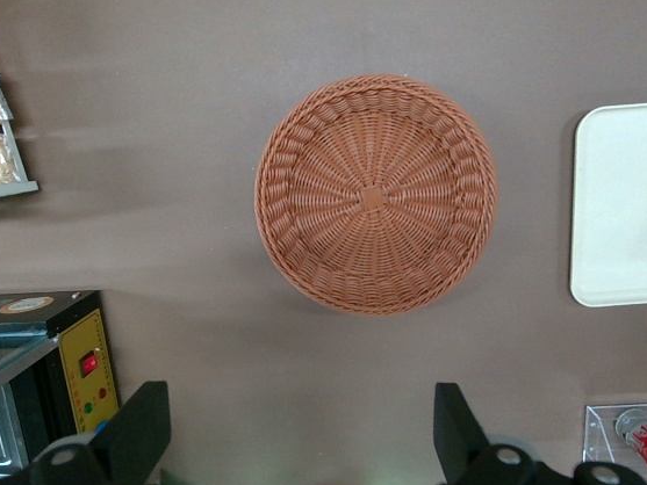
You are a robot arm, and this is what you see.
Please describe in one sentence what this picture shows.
The picture shows a grey surface viewed from above, with a round wicker item in the middle, a white tray at the right, a black and yellow machine at the lower left, a clear container at the lower right, and dark gripper fingers at the bottom edge.
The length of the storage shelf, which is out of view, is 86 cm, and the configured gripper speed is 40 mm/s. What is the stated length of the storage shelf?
The stated length of the storage shelf is 86 cm.
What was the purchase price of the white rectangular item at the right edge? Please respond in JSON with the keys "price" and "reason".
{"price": null, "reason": "The price cannot be determined from the photo."}
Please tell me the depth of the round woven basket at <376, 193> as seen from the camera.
22.9 inches
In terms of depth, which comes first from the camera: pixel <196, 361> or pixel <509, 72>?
pixel <509, 72>
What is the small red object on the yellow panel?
A red switch or button
